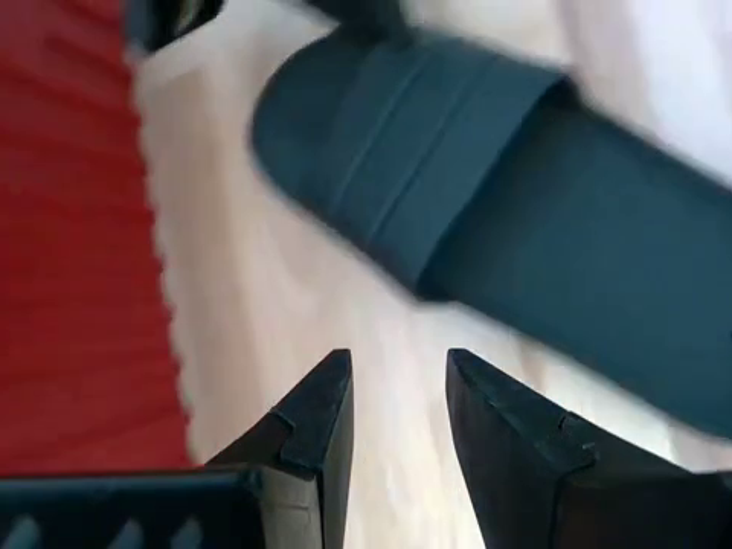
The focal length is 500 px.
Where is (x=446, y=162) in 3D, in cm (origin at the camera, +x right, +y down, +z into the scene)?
(2.9, -4.1, 18.2)

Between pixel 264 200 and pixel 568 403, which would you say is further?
pixel 264 200

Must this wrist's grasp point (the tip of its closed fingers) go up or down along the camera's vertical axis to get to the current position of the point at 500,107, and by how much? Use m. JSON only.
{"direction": "up", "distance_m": 0.079}

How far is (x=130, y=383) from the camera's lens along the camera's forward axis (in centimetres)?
26.1

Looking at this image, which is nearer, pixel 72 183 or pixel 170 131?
pixel 72 183

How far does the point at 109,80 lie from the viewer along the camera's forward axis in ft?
0.978

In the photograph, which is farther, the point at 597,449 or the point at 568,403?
the point at 568,403

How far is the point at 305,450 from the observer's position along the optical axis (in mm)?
62

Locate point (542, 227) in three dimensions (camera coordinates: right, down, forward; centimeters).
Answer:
(6.7, -1.8, 19.1)

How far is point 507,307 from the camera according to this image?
0.658 ft

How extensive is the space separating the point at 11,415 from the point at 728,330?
0.907ft

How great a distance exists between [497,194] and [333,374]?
123 millimetres

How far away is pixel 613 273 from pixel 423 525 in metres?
0.141

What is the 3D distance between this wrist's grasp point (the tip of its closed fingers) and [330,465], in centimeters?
4.6

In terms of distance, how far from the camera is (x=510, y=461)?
0.073 metres

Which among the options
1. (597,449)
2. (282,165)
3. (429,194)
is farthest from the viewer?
(282,165)

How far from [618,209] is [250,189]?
18.4 centimetres

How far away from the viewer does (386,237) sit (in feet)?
0.632

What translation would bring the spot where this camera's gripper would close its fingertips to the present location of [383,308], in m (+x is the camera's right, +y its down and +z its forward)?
(0.001, -0.004, 0.129)

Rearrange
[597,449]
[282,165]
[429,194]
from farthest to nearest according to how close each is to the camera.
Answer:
[282,165] → [429,194] → [597,449]

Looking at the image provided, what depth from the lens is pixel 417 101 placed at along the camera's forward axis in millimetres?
184

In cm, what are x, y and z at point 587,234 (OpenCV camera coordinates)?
(8.3, -1.5, 18.6)

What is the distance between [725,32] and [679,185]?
5.7cm

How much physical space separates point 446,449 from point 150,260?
203 mm

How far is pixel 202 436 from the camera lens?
29.1 centimetres

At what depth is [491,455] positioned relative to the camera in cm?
7.9

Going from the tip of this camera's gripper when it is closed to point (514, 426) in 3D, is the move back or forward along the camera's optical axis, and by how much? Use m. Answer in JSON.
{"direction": "back", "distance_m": 0.039}
